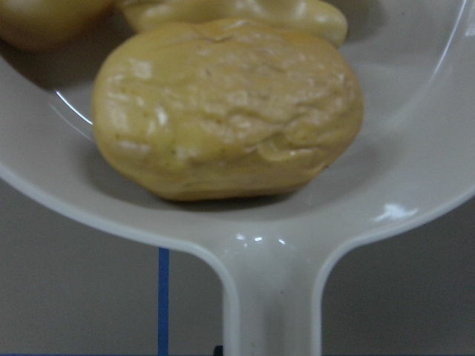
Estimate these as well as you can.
What would a ruler say the potato at column 228, row 107 is, lengthwise? Round it. Answer: 0.09 m
Range to the potato at column 228, row 107? Round it. Answer: 0.10 m
With the gripper opened to 0.09 m, will the potato at column 228, row 107 fit between the fingers? Answer: Yes
